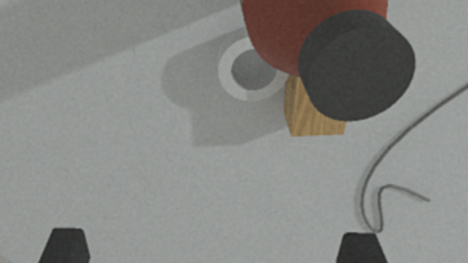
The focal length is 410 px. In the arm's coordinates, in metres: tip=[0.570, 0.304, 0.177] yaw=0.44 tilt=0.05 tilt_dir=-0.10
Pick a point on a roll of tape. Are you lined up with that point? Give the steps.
Roll of tape: at (240, 83)
Where the gripper would land: (201, 15)
Offset right in the picture ≈ 0.028 m
Offset up in the picture ≈ -0.046 m
Picture right, in the arm's axes = (cos(yaw), sin(yaw)) = (cos(0.44), sin(0.44)) = (0.905, 0.426)
Picture up, in the arm's axes = (-sin(yaw), cos(yaw)) = (-0.426, 0.905)
Move = offset right × picture right + offset up × picture up = 0.028 × (0.905, 0.426) + (-0.046) × (-0.426, 0.905) = (0.045, -0.030) m
Goal = tip + move = (0.570, 0.304) + (0.045, -0.030) = (0.615, 0.274) m
Length of the move = √(0.045² + (-0.030)²) = 0.054 m
Lined up (within 0.02 m)? 0.054 ≥ 0.02, so no
